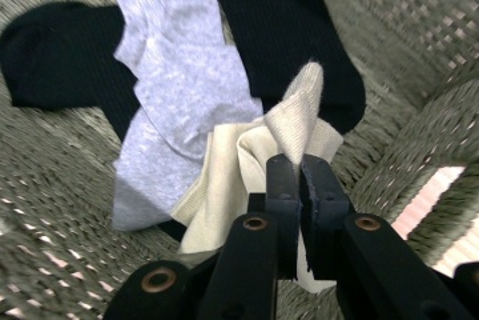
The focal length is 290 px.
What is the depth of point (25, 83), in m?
0.197
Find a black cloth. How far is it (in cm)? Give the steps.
Pixel: (285, 34)
Edge pixels: (248, 78), (343, 45)
Span in pixels = √((343 − 248)² + (78 − 45)²) = 101 px
Actual span ≈ 7.5 cm
Distance from the camera = focal length × actual span / span in pixels = 290 × 7.5 / 101 = 21.5 cm
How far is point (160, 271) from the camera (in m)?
0.061
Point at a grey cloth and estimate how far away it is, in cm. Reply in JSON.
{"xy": [192, 94], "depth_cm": 19.2}
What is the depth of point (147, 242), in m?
0.218
